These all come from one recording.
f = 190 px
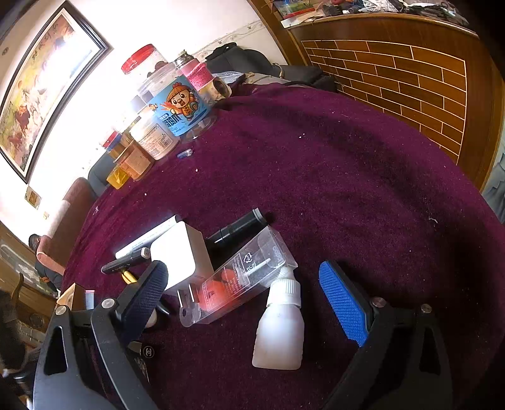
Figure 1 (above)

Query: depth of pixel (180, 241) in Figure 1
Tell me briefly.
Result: About 0.143 m from the camera.
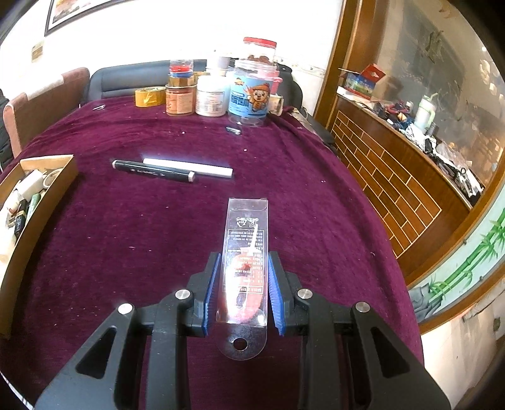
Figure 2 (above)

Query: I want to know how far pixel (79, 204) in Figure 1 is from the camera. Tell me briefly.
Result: Estimated at 1.275 m.
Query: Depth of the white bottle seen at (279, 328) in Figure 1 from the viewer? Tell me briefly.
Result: Looks like 0.085 m.
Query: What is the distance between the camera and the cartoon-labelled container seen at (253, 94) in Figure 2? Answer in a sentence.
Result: The cartoon-labelled container seen at (253, 94) in Figure 2 sits about 0.391 m away.
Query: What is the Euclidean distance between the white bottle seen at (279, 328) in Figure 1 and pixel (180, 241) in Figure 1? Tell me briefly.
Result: Straight line: 0.095 m.
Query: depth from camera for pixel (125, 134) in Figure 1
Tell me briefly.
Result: Roughly 0.380 m from the viewpoint.
